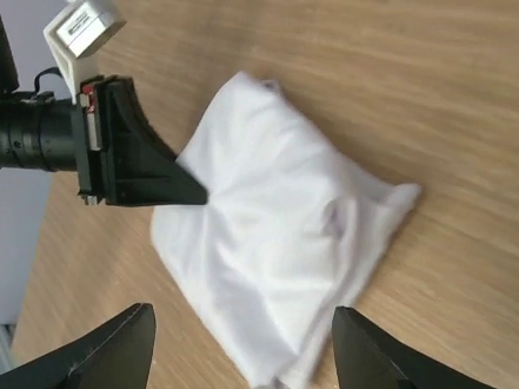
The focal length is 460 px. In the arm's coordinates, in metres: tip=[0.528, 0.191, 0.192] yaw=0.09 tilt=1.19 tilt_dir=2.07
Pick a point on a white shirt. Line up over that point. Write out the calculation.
White shirt: pixel (277, 244)
Where the gripper would land: (451, 324)
Offset right in the image: about -0.112 m
Offset up in the image: about 0.058 m
Image right, in the arm's axes = (cos(yaw), sin(yaw)) = (cos(0.09), sin(0.09)) = (0.996, 0.090)
Image up, in the arm's axes = (-sin(yaw), cos(yaw)) = (-0.090, 0.996)
Move = offset right * image right + offset up * image up = -0.112 * (0.996, 0.090) + 0.058 * (-0.090, 0.996) = (-0.117, 0.048) m
New position = tip + move = (0.528, 0.191) + (-0.117, 0.048) = (0.411, 0.239) m
Distance to move = sqrt((-0.117)^2 + 0.048^2) = 0.126 m
Lined up already (within 0.02 m)? 0.126 >= 0.02, so no
